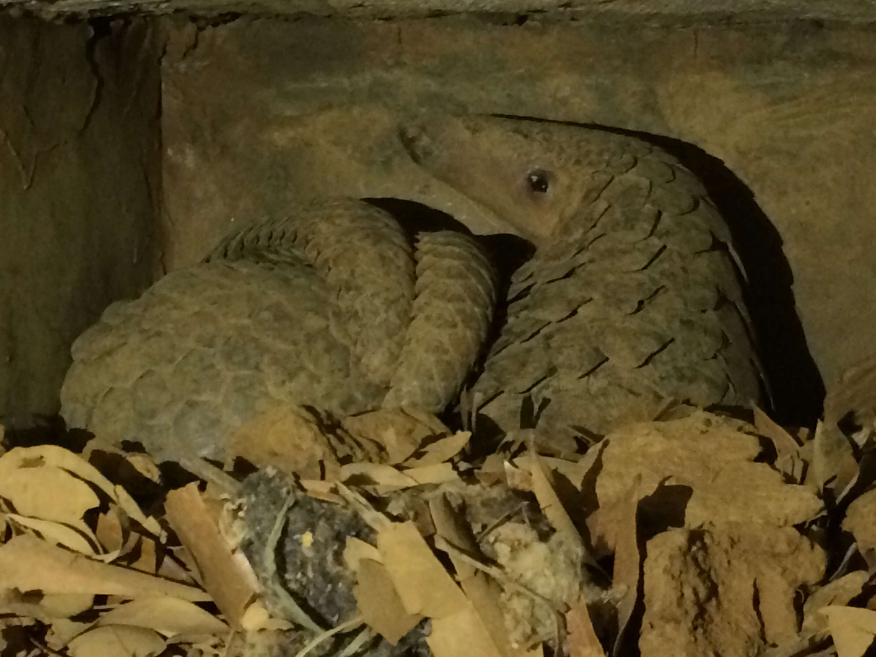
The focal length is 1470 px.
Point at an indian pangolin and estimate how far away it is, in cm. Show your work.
Location: (285, 332)
Edge pixels: (61, 391), (492, 276)
Apparent size = √((492 − 61)² + (391 − 276)²) = 446 px
Real size ≈ 32.0 cm
Distance from the camera = focal length × real size / apparent size = 1470 × 32.0 / 446 = 105.5 cm
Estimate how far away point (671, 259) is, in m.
1.131
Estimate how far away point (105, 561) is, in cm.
87.7
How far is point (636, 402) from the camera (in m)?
1.054
